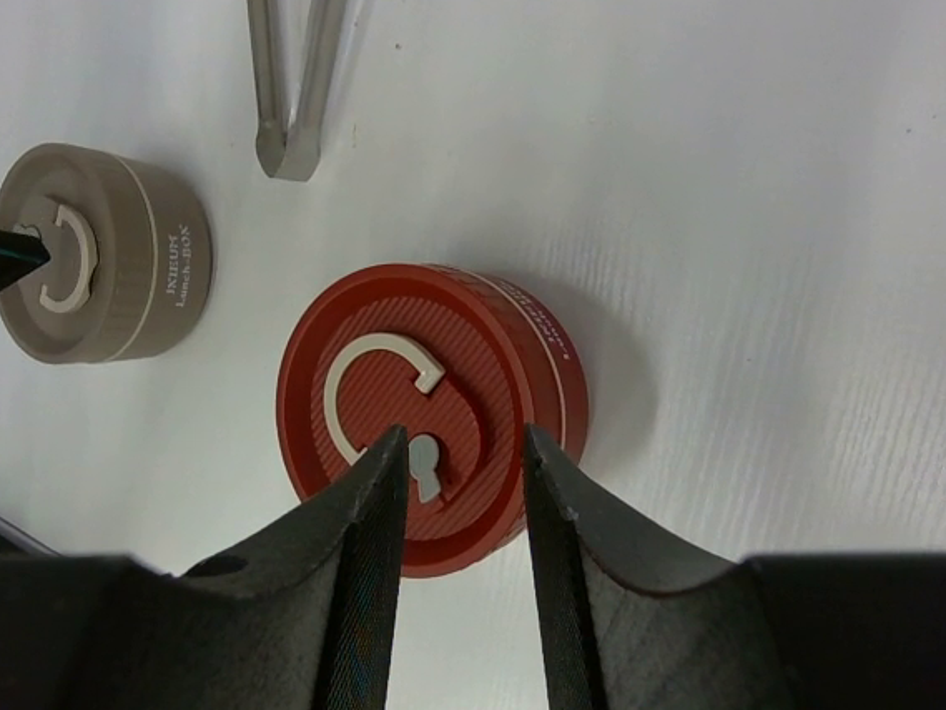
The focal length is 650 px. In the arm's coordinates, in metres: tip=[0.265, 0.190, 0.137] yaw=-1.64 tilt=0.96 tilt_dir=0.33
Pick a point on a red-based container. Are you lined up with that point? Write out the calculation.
Red-based container: pixel (453, 355)
Where the gripper would land if lowered straight down: (617, 397)
Error right in the image ≈ -0.042 m
Error up in the image ≈ 0.018 m
Image right, in the arm's axes = (cos(yaw), sin(yaw)) = (cos(-1.64), sin(-1.64)) = (-0.069, -0.998)
Image up, in the arm's axes = (-sin(yaw), cos(yaw)) = (0.998, -0.069)
Move = error right × image right + error up × image up = -0.042 × (-0.069, -0.998) + 0.018 × (0.998, -0.069) = (0.021, 0.041) m
Goal = tip + move = (0.265, 0.190) + (0.021, 0.041) = (0.286, 0.231) m
Length of the move = √(0.021² + 0.041²) = 0.046 m
Lined up (within 0.02 m)? 0.046 ≥ 0.02, so no
